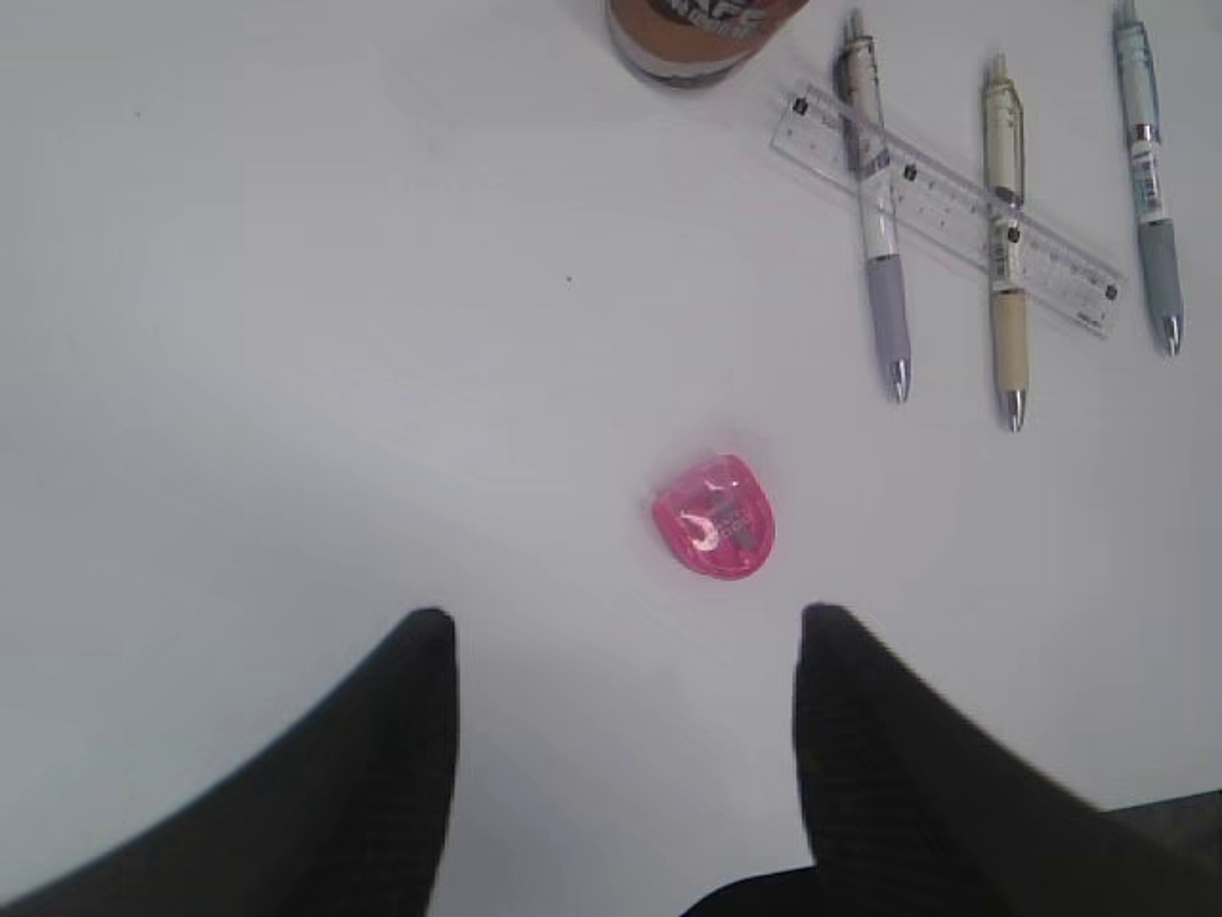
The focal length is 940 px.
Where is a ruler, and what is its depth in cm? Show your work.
Position in the image: (944, 205)
Edges: (934, 243), (972, 181)
Apparent span = √((972 - 934)² + (243 - 181)²) = 73 px
Physical span ≈ 2.9 cm
Depth = focal length × physical span / apparent span = 940 × 2.9 / 73 = 37.3 cm
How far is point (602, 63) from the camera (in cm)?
33.5
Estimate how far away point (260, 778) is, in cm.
8.0
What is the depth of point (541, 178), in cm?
32.8
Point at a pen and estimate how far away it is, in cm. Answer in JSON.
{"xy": [1138, 94], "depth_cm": 39.0}
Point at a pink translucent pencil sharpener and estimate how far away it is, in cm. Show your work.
Position in the image: (715, 514)
Edges: (686, 472), (752, 573)
Apparent span = √((752 - 686)² + (573 - 472)²) = 121 px
Physical span ≈ 4.1 cm
Depth = focal length × physical span / apparent span = 940 × 4.1 / 121 = 31.9 cm
